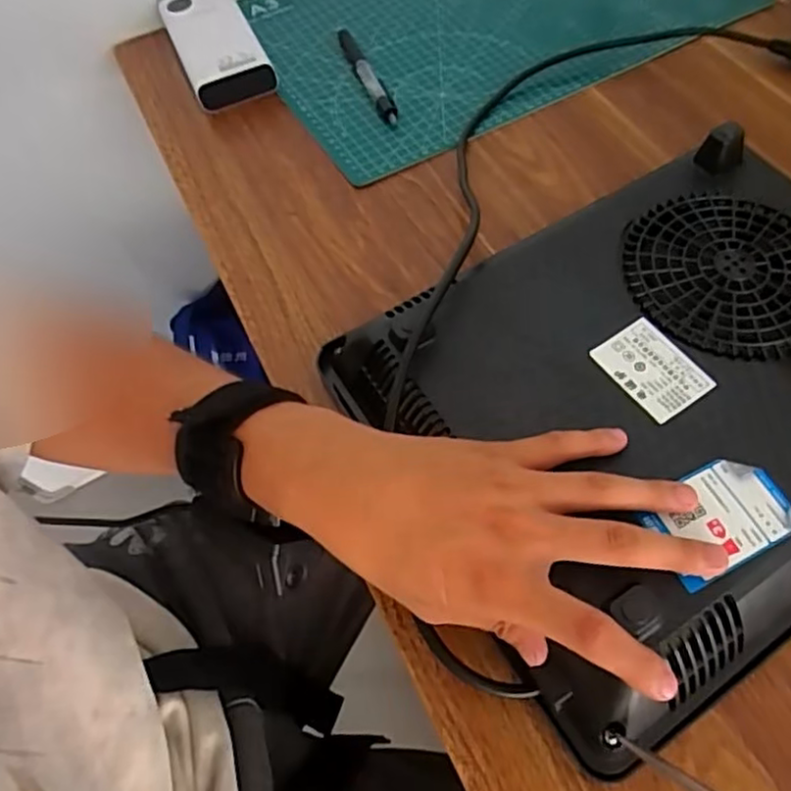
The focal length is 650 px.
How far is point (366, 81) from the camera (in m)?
0.56
